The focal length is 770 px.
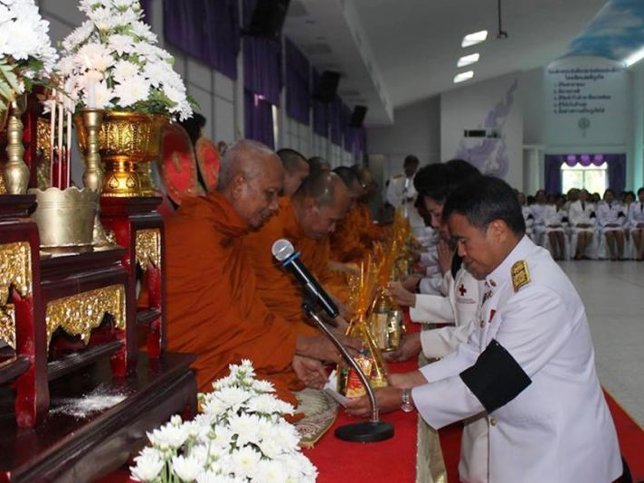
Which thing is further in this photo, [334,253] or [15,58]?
[334,253]

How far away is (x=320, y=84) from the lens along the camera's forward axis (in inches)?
442

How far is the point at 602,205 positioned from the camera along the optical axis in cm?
1524

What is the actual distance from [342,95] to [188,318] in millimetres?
12830

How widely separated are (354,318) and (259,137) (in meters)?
5.61

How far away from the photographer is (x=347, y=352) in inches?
72.9

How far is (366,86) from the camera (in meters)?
13.2

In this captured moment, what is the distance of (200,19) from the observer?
215 inches

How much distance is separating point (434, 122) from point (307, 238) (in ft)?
57.7

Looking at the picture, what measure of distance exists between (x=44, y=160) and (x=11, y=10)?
23.8 inches

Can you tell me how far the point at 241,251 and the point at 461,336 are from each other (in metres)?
0.85

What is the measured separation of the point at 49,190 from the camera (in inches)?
50.1

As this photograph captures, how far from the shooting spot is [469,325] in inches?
105

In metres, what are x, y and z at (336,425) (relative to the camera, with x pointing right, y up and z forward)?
(0.03, -0.45, 1.88)

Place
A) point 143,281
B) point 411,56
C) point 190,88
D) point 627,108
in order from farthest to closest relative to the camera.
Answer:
point 627,108 → point 411,56 → point 190,88 → point 143,281

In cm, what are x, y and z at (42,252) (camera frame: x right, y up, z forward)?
(-44, -2, 121)

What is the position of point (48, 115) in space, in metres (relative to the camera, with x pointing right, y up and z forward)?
(-0.57, 0.26, 1.58)

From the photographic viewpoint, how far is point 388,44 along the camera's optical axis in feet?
37.7

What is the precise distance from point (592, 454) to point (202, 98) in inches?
183

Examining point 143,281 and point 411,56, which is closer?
point 143,281

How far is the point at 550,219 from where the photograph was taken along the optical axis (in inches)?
600

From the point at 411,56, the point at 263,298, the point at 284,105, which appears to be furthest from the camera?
the point at 411,56

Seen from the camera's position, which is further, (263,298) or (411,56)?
(411,56)
